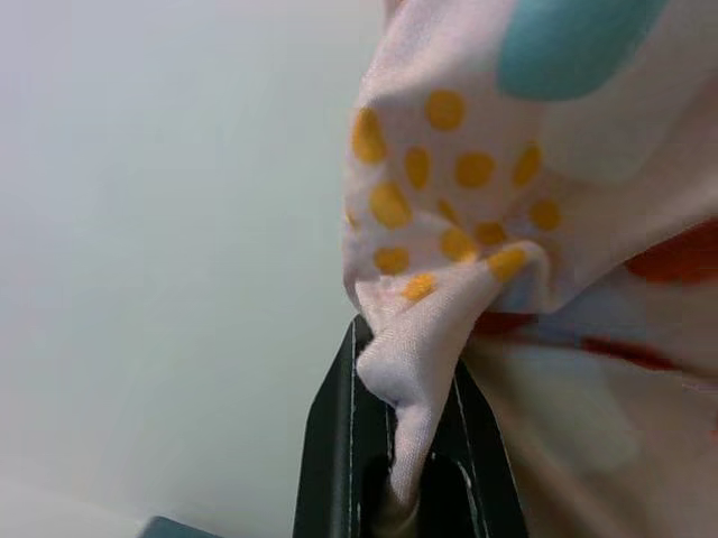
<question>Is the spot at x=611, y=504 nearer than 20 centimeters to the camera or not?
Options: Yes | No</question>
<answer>Yes</answer>
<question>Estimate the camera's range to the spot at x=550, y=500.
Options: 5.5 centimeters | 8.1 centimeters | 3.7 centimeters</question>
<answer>8.1 centimeters</answer>
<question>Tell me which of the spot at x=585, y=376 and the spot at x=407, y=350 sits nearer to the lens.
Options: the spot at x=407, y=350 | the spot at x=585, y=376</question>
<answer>the spot at x=407, y=350</answer>
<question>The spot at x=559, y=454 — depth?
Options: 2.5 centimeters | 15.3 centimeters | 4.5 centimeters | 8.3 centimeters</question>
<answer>8.3 centimeters</answer>
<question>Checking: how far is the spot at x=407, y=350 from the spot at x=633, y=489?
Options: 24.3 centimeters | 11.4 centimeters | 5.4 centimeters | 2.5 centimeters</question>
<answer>5.4 centimeters</answer>
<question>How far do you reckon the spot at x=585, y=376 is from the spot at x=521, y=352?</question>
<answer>1.3 centimeters.</answer>
